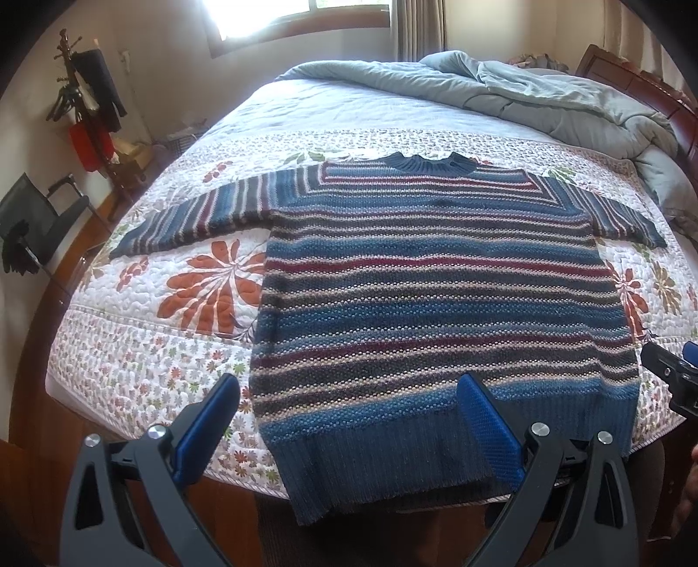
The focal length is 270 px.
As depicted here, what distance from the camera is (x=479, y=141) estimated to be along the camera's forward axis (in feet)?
1.83

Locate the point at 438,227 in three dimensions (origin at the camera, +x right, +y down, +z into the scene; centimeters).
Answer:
(12.2, -9.4, 34.6)

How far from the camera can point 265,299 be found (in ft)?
0.94

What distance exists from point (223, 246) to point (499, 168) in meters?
0.54

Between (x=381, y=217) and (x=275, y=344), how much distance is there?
0.22m

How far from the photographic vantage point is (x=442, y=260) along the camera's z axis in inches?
12.20

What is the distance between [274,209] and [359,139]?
381 millimetres

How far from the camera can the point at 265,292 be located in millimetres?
291

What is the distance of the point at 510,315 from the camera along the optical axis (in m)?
0.27

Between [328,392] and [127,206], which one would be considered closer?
[328,392]

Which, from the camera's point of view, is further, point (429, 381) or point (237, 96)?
point (237, 96)

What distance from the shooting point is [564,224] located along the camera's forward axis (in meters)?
0.33

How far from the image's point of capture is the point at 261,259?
33.7 cm

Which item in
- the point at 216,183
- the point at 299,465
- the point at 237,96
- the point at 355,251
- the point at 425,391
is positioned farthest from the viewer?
the point at 237,96

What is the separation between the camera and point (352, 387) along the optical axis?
0.786 ft

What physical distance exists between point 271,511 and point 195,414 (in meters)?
0.21

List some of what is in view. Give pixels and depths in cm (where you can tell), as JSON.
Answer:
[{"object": "striped knit sweater", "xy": [436, 284], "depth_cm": 29.2}, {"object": "coat stand", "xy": [79, 104]}, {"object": "black chair", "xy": [39, 214]}, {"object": "rumpled grey duvet", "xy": [545, 91]}, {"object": "white floral quilt", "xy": [174, 297], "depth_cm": 31.3}]

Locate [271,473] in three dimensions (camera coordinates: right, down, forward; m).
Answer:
(-0.073, 0.166, 0.205)
